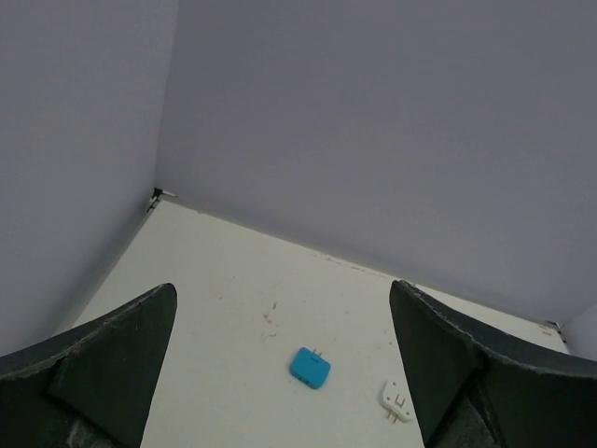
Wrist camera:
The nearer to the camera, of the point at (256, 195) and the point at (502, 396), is the point at (502, 396).
